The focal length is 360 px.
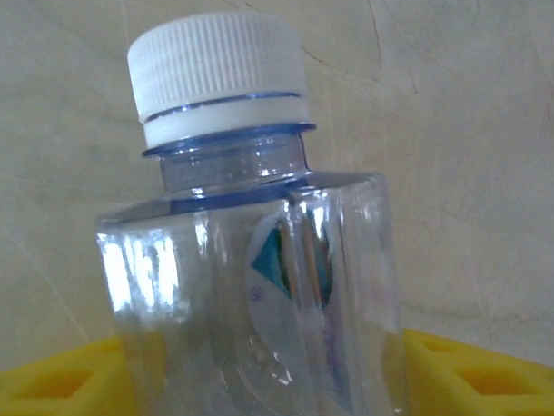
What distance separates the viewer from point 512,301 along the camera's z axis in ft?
0.518

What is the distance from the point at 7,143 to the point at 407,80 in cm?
11.9

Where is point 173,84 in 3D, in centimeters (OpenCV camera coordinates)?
(-2.0, -2.4, 6.8)

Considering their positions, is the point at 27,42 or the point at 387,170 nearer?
the point at 27,42

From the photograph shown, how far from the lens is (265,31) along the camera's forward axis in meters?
0.070

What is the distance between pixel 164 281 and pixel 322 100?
7.3 cm

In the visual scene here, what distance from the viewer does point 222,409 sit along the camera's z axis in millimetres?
70

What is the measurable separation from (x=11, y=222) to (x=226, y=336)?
0.055 m

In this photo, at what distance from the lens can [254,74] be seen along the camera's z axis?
69mm

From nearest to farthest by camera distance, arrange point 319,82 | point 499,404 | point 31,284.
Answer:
point 499,404
point 31,284
point 319,82

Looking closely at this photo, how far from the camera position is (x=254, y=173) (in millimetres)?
73

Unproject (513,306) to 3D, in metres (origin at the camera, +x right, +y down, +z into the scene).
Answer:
(0.105, 0.044, 0.159)

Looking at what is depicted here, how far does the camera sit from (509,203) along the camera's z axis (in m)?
0.153

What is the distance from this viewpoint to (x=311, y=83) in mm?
108

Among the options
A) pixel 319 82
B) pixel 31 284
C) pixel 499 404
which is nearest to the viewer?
pixel 499 404

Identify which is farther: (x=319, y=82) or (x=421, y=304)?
(x=421, y=304)

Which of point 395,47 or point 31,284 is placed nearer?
point 31,284

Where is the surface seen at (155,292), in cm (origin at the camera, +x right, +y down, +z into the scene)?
(-2.4, 1.6, 6.9)

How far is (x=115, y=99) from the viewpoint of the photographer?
0.280ft

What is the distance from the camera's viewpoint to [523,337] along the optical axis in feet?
0.536

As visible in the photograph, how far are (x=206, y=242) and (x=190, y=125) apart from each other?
23mm

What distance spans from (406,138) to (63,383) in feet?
0.395

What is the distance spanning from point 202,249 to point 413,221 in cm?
8.9
